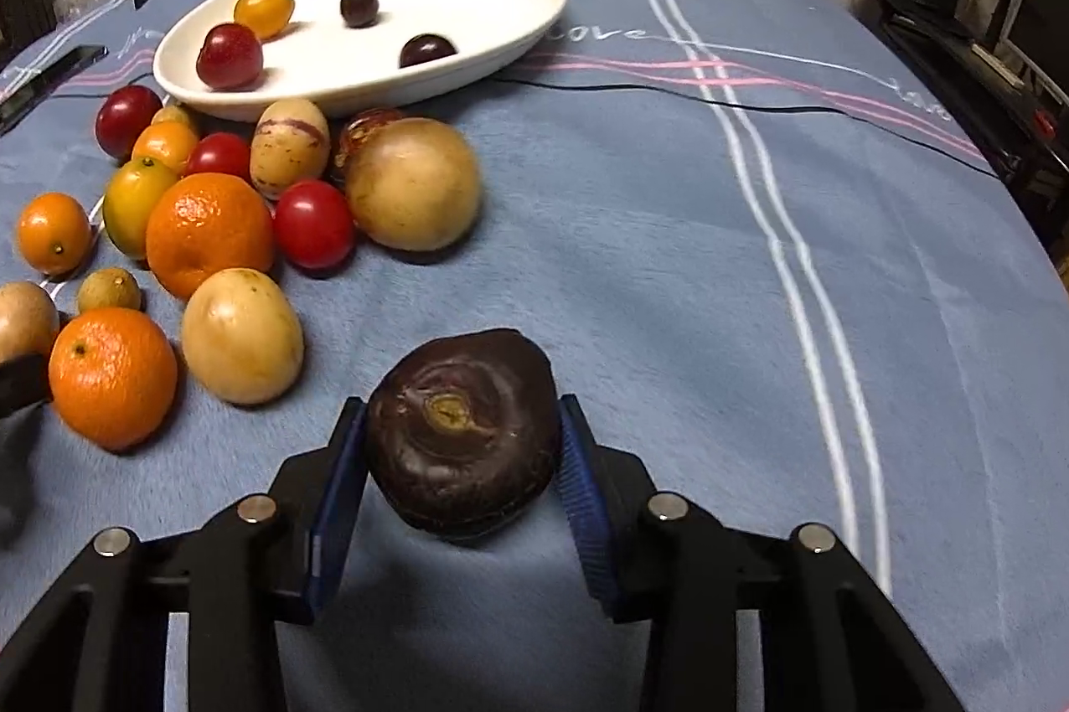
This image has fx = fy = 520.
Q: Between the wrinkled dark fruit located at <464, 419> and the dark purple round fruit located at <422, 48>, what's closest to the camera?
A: The wrinkled dark fruit
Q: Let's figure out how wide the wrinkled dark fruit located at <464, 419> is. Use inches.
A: 1.6in
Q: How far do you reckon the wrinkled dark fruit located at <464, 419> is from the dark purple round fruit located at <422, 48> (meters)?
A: 0.182m
